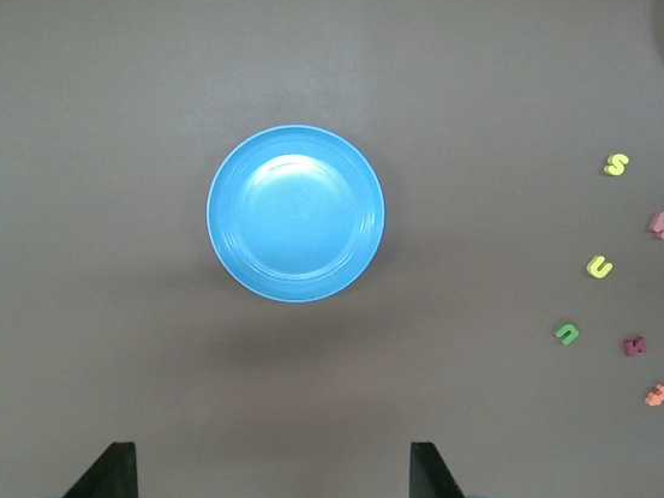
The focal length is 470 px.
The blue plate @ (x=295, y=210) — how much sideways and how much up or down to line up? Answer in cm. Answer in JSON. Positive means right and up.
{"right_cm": 0.0, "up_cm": 10.5}

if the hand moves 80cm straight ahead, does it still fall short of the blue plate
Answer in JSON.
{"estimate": false}

